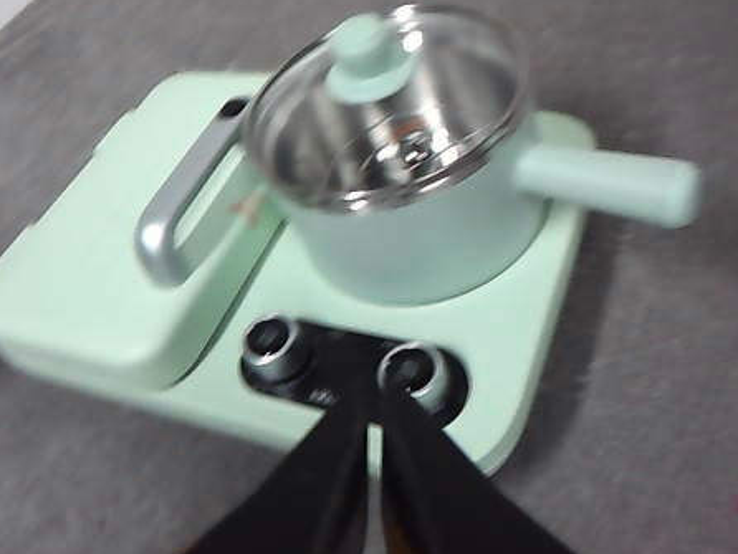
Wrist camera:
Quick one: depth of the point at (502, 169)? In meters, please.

0.362 meters.

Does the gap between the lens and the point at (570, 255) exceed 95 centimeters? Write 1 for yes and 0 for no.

0

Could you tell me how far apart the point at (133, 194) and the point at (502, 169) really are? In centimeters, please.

Estimated: 26.1 centimeters.

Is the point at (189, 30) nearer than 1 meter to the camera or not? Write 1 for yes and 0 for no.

1

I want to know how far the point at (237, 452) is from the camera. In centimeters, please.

45.6 centimeters from the camera.

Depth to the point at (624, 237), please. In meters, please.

That's 0.469 meters.

